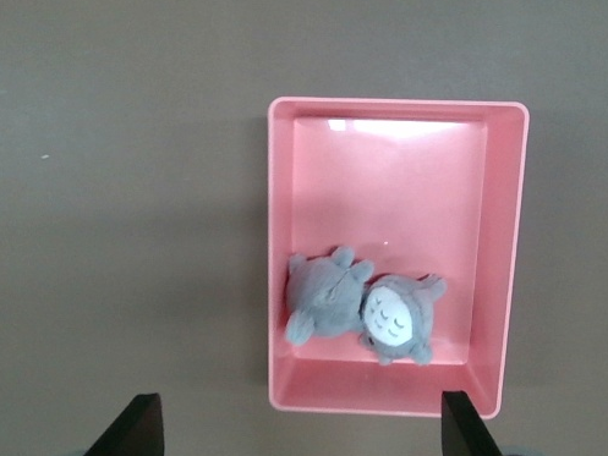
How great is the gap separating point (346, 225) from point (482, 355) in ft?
0.70

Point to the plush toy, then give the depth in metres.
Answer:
[361,314], 0.537 metres

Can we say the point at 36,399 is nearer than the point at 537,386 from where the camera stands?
No

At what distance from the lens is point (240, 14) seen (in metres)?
0.53

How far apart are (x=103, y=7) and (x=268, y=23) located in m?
0.19

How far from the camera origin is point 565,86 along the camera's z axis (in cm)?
49.9

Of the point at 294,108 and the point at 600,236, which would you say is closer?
the point at 294,108

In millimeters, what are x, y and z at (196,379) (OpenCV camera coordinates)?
(-137, 195, 615)

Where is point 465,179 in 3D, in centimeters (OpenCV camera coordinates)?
(18.5, -5.6, 53.2)

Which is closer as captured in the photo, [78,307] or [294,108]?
[294,108]

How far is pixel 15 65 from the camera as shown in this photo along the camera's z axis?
1.855ft

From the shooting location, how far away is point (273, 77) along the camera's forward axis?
1.753 feet

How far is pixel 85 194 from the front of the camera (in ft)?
1.92

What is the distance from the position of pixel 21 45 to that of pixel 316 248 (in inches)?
16.24

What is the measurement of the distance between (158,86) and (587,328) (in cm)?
58.1

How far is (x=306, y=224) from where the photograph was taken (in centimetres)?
56.5

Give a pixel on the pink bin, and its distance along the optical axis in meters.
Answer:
(394, 182), 0.543 meters

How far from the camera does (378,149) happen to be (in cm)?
53.7

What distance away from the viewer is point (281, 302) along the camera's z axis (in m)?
0.53
